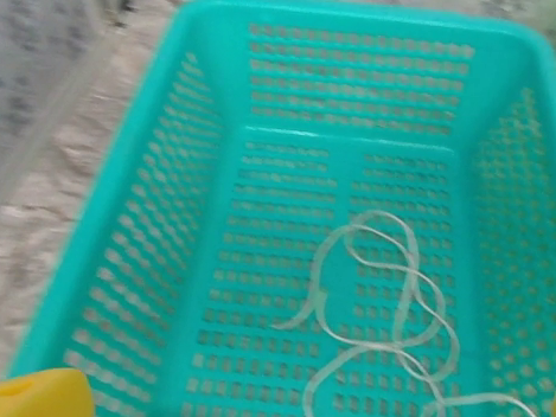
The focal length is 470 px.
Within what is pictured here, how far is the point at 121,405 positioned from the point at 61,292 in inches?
3.01

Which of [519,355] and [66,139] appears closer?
[519,355]

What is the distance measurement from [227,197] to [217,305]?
3.51 inches

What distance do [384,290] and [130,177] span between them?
0.180 meters

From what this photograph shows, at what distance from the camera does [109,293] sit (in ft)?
0.786

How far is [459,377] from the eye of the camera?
0.918 feet

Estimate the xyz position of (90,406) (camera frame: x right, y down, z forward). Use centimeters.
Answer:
(-3.9, 4.1, 9.7)

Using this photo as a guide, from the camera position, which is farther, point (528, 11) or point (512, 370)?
point (528, 11)

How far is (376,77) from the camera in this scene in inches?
14.02

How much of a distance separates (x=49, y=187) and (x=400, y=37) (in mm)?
300

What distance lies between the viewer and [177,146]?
31.0 cm

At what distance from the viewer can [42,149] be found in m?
0.419

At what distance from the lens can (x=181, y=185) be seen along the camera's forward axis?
31.6cm

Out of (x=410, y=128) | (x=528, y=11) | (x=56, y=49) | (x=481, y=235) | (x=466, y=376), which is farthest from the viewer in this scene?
(x=56, y=49)

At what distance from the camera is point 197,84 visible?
340mm

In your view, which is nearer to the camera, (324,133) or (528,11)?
(324,133)

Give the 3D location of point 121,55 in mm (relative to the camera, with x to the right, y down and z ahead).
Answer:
(-160, -158, 495)

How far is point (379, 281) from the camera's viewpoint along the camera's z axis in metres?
0.319

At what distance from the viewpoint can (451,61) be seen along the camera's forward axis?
0.337m

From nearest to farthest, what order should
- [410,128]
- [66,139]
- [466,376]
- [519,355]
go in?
[519,355], [466,376], [410,128], [66,139]

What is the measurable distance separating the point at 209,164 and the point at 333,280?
12.8 centimetres

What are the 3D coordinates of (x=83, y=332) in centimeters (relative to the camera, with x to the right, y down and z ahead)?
(-9.0, 5.7, 22.0)

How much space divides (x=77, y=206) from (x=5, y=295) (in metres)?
0.083
